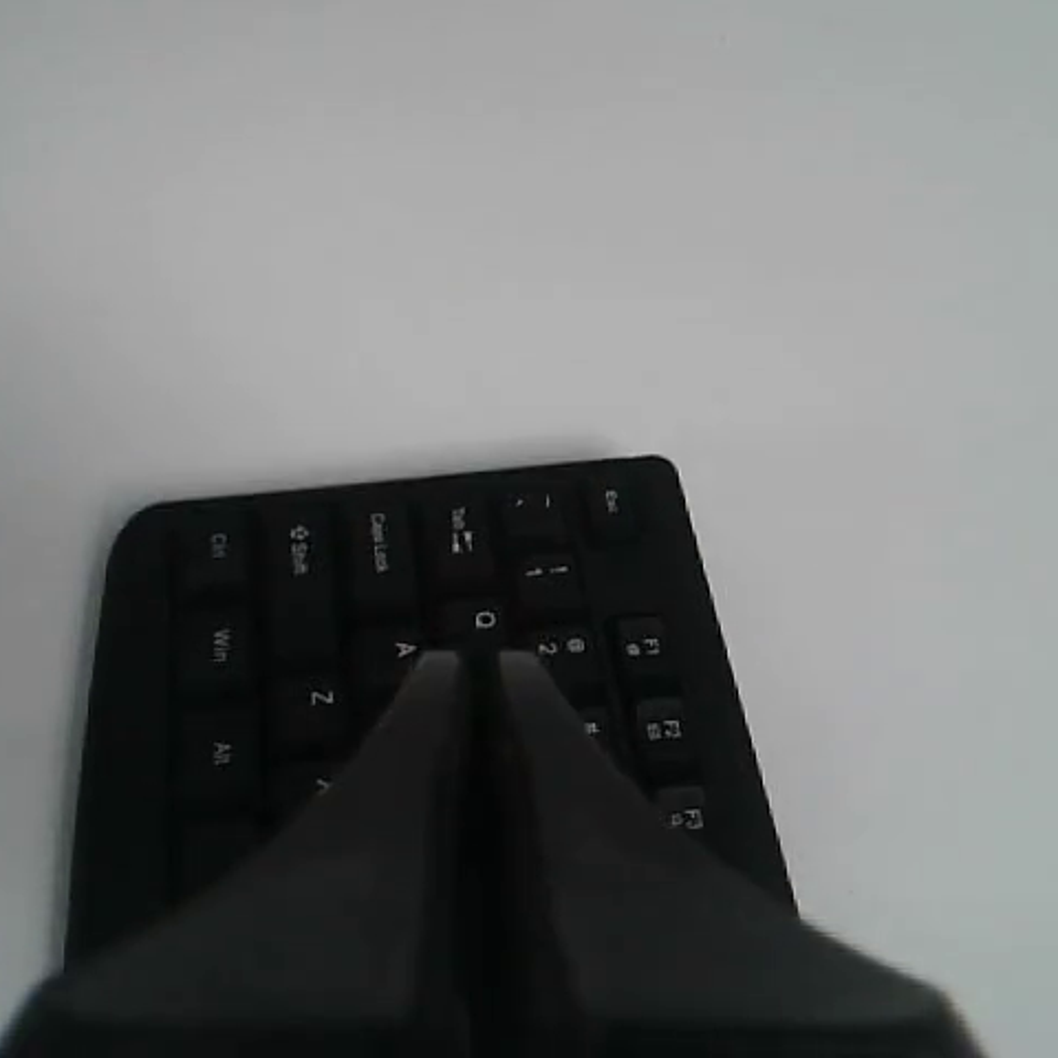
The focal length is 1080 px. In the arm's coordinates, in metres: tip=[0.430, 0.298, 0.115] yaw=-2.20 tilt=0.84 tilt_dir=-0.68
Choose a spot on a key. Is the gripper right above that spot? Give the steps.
Key: pixel (217, 761)
Going straight down, the gripper lands at: (421, 917)
Gap right in the image ≈ -0.044 m
Gap up in the image ≈ 0.028 m
Image right, in the arm's axes = (cos(yaw), sin(yaw)) = (cos(-2.20), sin(-2.20)) = (-0.589, -0.808)
Image up, in the arm's axes = (-sin(yaw), cos(yaw)) = (0.808, -0.589)
Move = gap right × image right + gap up × image up = -0.044 × (-0.589, -0.808) + 0.028 × (0.808, -0.589) = (0.049, 0.019) m
Target = tip + move = (0.430, 0.298) + (0.049, 0.019) = (0.479, 0.317) m
Length of the move = √(0.049² + 0.019²) = 0.053 m
Lined up (within 0.02 m)? 0.053 ≥ 0.02, so no
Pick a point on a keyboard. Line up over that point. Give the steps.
Keyboard: pixel (267, 618)
Going straight down, the gripper lands at: (421, 917)
Gap right in the image ≈ -0.037 m
Gap up in the image ≈ 0.061 m
Image right, in the arm's axes = (cos(yaw), sin(yaw)) = (cos(-2.20), sin(-2.20)) = (-0.589, -0.808)
Image up, in the arm's axes = (-sin(yaw), cos(yaw)) = (0.808, -0.589)
Move = gap right × image right + gap up × image up = -0.037 × (-0.589, -0.808) + 0.061 × (0.808, -0.589) = (0.071, -0.006) m
Target = tip + move = (0.430, 0.298) + (0.071, -0.006) = (0.501, 0.292) m
Length of the move = √(0.071² + (-0.006)²) = 0.071 m
Already lined up (within 0.02 m)? 0.071 ≥ 0.02, so no
